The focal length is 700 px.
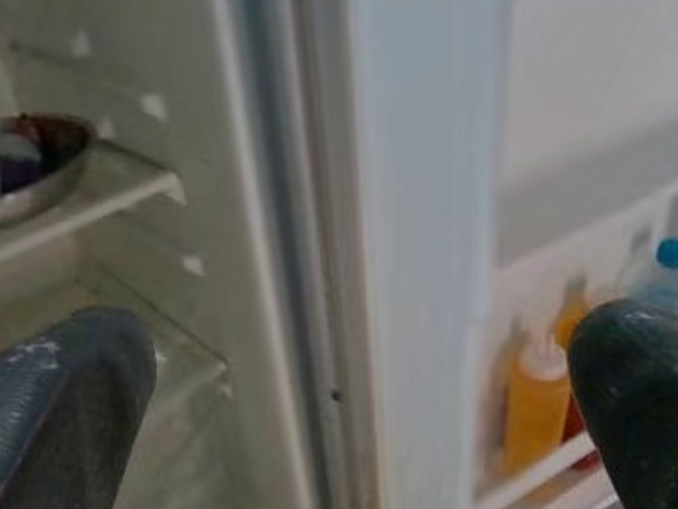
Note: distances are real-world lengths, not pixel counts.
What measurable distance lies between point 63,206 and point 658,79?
0.43m

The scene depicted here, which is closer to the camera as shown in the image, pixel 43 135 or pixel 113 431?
pixel 113 431

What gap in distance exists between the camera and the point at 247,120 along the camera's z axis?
0.40 metres

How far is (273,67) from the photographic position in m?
0.37

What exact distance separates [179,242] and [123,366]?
45.8 cm

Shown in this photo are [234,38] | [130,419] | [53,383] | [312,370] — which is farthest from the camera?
[312,370]

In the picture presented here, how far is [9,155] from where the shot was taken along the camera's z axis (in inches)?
19.09

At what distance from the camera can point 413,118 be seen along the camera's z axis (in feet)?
1.16

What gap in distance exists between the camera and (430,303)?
1.357 ft

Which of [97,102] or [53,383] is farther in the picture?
[97,102]

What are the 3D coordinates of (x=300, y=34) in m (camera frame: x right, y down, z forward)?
(-0.020, -0.114, 0.370)

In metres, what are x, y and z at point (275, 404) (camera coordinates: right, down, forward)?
(-0.050, 0.118, 0.540)

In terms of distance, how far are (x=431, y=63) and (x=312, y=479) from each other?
1.250ft

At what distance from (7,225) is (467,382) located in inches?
12.20

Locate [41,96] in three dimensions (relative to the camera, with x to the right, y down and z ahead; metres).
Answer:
(-0.241, -0.128, 0.566)

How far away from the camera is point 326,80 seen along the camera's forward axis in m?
0.38

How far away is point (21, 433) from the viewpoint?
62 mm

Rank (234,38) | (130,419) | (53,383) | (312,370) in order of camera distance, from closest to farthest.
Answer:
(53,383)
(130,419)
(234,38)
(312,370)

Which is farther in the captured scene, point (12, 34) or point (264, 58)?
point (12, 34)

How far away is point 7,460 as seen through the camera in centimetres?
6.0

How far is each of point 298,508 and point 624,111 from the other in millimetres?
421

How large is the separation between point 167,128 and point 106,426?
405mm

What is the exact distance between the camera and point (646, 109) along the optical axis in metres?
0.53
